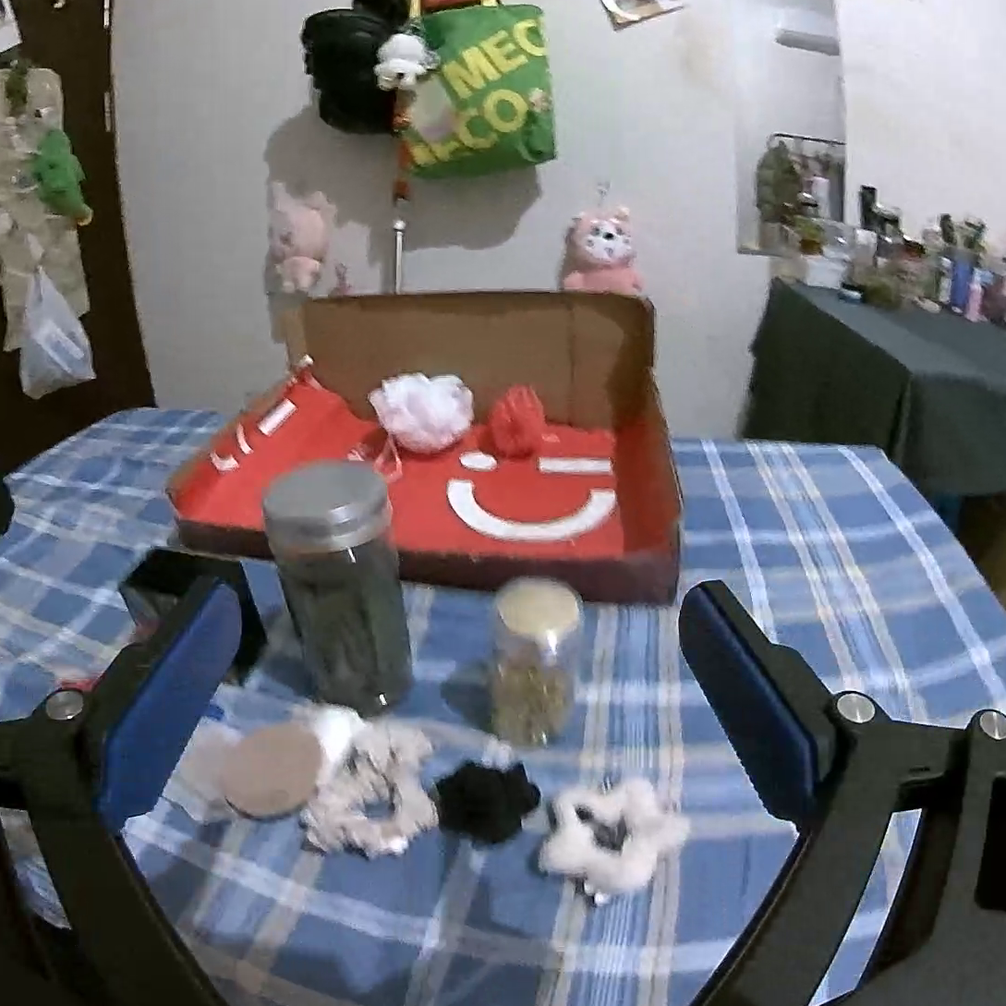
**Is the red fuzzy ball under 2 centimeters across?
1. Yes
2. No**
2

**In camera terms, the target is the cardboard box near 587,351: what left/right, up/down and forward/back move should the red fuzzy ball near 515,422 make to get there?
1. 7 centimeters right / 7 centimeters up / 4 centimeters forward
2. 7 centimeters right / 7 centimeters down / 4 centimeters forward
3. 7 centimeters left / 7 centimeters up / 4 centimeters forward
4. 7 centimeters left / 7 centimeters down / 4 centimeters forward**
1

